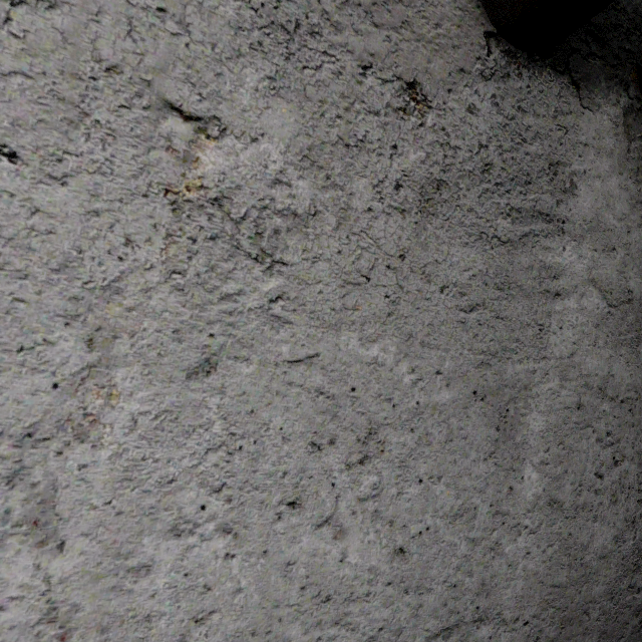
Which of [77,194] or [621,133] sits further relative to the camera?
[621,133]

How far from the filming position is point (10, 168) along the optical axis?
94 cm

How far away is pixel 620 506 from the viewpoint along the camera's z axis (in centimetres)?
182

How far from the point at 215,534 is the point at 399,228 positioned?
1.36 metres

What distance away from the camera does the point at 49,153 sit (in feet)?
3.18

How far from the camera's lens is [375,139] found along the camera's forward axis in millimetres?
1292

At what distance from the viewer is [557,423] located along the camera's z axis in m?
1.65

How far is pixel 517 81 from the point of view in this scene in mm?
1500

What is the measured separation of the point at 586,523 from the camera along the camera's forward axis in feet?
5.71

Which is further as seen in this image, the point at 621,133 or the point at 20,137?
the point at 621,133

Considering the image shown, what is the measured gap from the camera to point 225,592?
3.84 feet

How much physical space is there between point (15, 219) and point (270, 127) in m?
0.85

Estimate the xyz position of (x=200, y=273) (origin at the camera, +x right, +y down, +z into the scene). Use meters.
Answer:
(-0.42, -0.16, 1.11)

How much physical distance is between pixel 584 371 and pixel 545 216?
844 mm

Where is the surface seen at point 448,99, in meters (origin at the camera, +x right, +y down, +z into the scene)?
(0.55, -0.96, 1.39)

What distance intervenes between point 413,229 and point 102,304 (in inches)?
46.7

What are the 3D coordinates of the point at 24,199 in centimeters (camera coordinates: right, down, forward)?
(-88, -36, 95)

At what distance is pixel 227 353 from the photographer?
1145mm

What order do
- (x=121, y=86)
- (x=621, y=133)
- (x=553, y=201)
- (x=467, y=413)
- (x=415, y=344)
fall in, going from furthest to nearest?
(x=621, y=133) > (x=553, y=201) > (x=467, y=413) > (x=415, y=344) > (x=121, y=86)

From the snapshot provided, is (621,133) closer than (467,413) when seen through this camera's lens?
No

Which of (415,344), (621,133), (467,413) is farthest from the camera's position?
(621,133)

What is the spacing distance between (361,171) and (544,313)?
3.76 ft

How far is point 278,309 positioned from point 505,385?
1.15 m
